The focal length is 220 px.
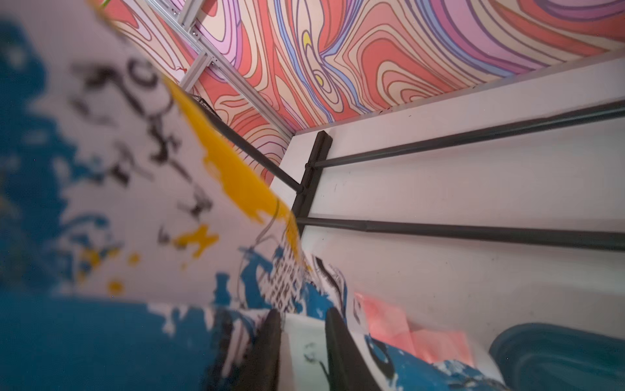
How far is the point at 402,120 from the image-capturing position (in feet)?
1.680

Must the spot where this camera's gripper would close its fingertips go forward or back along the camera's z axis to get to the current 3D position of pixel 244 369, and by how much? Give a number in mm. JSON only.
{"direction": "back", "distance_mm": 33}

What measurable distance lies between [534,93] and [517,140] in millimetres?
86

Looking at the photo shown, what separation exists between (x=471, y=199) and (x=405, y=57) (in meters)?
0.308

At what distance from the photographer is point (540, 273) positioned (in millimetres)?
257

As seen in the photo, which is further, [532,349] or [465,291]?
[465,291]

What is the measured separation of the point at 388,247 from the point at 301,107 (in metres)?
0.526

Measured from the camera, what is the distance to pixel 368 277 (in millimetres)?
394

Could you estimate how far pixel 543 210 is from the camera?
280 mm

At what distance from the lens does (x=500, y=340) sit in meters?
0.212

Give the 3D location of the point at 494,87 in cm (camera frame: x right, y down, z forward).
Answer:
(36.4, -18.9, 41.2)

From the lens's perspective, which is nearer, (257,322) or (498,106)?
(257,322)

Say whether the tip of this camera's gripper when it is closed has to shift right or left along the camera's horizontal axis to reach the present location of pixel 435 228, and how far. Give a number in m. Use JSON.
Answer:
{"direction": "right", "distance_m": 0.206}

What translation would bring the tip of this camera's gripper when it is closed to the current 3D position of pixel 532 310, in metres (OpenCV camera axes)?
(0.262, 0.071, 0.154)

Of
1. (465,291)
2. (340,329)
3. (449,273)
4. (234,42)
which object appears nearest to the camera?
(340,329)

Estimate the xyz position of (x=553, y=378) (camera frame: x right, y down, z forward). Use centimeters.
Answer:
(24.8, 16.7, 21.5)

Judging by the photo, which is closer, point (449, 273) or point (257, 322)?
point (257, 322)

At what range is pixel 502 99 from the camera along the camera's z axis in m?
0.380

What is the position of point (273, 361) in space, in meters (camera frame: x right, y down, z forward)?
(-0.009, 0.050, 0.070)

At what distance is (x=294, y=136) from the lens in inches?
32.82

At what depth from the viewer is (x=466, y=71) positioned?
431 mm

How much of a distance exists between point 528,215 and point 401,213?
0.165 metres

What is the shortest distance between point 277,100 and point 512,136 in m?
0.635

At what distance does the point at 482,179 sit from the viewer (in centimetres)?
34.2

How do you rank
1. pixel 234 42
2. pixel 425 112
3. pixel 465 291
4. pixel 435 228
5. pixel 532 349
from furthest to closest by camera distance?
1. pixel 234 42
2. pixel 425 112
3. pixel 435 228
4. pixel 465 291
5. pixel 532 349

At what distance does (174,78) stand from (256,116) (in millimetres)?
266

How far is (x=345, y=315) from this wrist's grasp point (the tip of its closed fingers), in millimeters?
146
